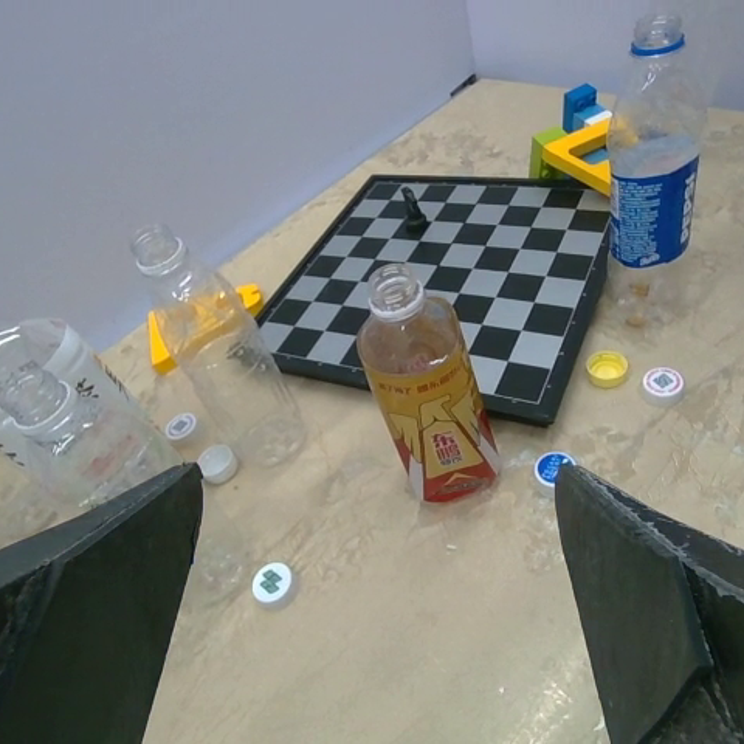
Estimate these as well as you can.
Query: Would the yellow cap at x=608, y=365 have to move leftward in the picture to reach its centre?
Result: Yes.
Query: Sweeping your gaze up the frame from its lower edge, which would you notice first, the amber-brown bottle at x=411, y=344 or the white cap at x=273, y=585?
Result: The white cap.
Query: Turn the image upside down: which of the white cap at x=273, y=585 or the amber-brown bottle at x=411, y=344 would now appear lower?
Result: The amber-brown bottle.
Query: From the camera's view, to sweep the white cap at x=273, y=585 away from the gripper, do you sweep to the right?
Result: No.
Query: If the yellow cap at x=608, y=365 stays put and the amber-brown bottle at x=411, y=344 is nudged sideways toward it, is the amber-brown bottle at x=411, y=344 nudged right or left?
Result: Right.
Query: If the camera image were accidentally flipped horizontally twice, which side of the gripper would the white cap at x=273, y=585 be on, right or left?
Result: Left.
